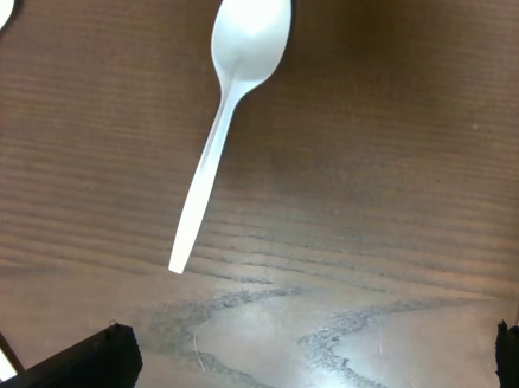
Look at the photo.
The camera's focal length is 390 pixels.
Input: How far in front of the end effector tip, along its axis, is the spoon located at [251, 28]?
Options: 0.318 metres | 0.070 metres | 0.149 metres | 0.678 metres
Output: 0.149 metres
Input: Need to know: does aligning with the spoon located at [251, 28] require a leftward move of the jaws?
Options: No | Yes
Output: Yes
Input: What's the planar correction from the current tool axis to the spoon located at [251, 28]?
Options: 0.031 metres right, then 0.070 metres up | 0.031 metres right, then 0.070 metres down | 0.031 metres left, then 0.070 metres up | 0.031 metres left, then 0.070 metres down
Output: 0.031 metres left, then 0.070 metres up
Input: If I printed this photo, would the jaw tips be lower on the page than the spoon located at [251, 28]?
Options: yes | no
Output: yes
